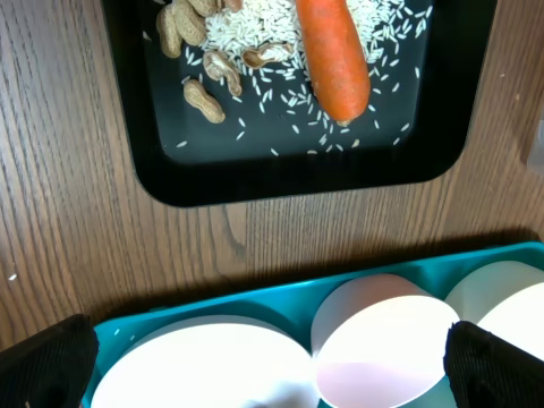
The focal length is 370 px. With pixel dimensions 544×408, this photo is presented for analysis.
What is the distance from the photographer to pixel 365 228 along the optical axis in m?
0.28

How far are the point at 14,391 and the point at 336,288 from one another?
0.24 m

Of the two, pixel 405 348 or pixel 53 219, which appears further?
pixel 405 348

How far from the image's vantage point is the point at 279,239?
268 millimetres

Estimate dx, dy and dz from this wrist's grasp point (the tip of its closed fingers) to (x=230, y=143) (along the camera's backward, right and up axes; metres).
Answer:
(-0.131, -0.024, 0.071)

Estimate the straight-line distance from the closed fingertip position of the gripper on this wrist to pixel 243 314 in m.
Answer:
0.20

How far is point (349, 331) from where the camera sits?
10.12 inches

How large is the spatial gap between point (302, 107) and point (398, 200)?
10.6 centimetres

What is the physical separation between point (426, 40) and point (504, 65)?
0.07 m

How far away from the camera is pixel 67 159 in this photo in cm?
21.4

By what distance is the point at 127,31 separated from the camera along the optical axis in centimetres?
17.9

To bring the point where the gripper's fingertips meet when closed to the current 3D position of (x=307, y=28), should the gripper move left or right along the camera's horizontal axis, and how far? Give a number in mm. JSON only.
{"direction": "right", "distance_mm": 19}

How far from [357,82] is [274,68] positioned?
0.159 ft

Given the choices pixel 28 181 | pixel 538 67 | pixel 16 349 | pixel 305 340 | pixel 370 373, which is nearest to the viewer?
pixel 16 349

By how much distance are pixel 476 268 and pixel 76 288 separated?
31.6 centimetres

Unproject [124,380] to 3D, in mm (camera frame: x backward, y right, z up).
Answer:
(-277, -112, -134)

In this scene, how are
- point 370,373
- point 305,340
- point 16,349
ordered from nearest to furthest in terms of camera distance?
point 16,349, point 370,373, point 305,340

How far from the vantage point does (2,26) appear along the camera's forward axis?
18.0cm

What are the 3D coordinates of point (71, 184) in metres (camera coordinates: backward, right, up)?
(-0.221, -0.121, 0.012)

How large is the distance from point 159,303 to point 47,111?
149 millimetres

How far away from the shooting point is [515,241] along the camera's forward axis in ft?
1.04

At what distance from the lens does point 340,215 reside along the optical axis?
10.61 inches

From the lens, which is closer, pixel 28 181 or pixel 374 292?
pixel 28 181

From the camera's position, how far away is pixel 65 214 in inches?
9.00

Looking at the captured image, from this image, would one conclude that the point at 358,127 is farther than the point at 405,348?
No

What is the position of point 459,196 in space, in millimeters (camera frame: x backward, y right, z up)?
(-283, 145, 6)

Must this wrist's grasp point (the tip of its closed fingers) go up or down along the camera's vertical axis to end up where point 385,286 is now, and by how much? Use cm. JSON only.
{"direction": "down", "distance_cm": 2.6}
